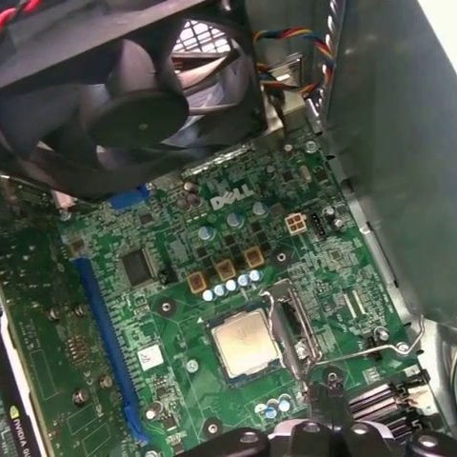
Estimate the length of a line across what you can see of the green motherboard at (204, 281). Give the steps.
Actual span ≈ 17.9 cm
Endpoints: (11, 334), (362, 238)
Span in the image = √((362 - 11)² + (334 - 238)²) = 364 px
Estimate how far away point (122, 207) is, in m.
0.229
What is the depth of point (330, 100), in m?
0.206
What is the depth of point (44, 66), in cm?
9.0
